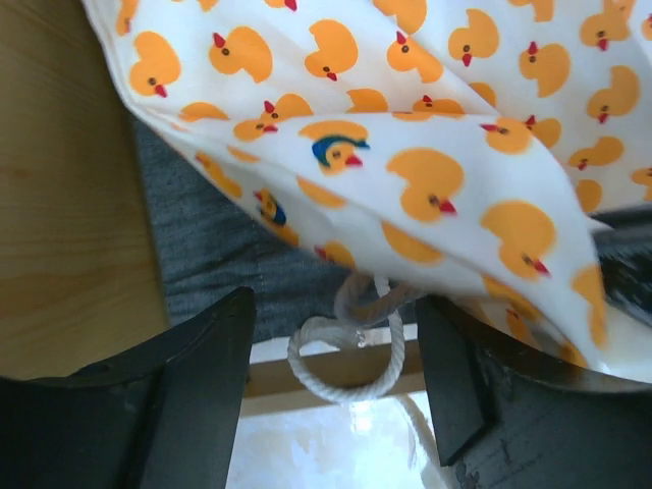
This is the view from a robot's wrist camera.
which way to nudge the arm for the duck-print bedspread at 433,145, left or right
right
